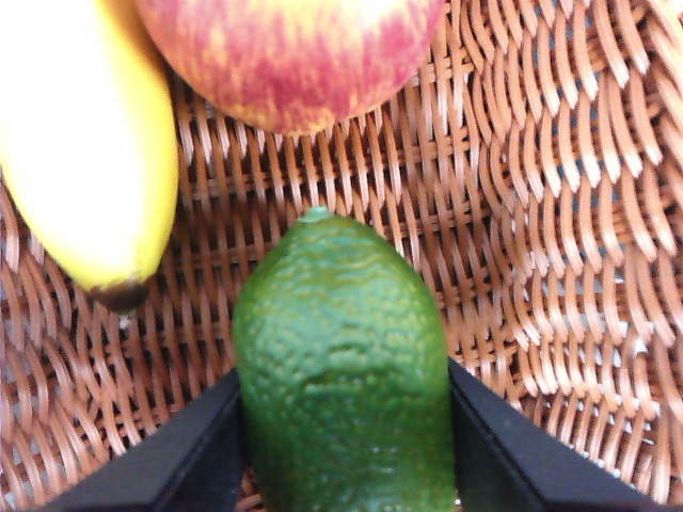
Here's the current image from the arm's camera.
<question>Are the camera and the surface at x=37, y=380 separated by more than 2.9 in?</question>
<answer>Yep.</answer>
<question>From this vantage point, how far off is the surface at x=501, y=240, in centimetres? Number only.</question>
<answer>15.4</answer>
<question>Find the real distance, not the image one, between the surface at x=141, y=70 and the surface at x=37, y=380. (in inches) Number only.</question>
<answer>3.5</answer>
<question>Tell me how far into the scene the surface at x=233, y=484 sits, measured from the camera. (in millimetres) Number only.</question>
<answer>100</answer>
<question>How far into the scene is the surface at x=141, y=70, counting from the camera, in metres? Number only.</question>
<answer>0.114</answer>
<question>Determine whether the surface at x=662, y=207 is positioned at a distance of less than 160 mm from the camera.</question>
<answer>Yep.</answer>
